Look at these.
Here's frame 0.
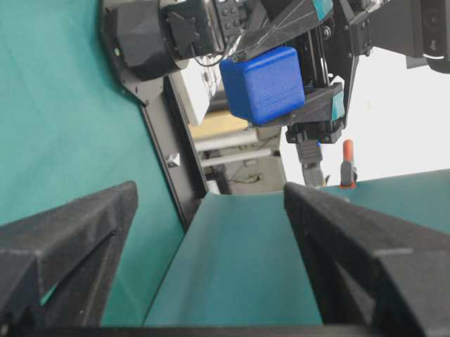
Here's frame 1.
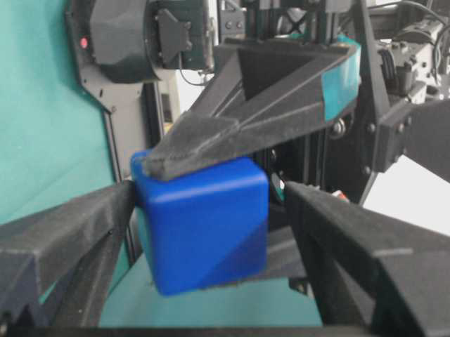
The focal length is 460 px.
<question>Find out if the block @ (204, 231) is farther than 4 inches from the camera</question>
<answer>Yes.</answer>
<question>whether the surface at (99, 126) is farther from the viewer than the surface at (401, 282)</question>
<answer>Yes.</answer>
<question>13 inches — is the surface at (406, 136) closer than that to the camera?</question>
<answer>Yes.</answer>
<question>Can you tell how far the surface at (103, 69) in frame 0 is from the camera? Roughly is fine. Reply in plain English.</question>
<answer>26 inches from the camera.</answer>
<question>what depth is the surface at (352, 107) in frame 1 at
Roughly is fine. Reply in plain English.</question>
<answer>About 8 inches from the camera.</answer>
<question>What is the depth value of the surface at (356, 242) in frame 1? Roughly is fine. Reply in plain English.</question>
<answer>About 4 inches from the camera.</answer>
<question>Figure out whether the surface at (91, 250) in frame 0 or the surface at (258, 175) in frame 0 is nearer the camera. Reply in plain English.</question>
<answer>The nearer one is the surface at (91, 250) in frame 0.</answer>
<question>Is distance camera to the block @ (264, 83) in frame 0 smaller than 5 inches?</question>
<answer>No.</answer>
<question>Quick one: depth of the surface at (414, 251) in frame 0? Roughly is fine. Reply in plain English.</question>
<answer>About 3 inches from the camera.</answer>
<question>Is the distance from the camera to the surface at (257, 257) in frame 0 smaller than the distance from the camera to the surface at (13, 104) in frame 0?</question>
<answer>No.</answer>
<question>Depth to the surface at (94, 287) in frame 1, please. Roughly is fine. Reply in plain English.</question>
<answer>Estimated at 5 inches.</answer>
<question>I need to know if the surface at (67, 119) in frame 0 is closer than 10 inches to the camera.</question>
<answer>No.</answer>
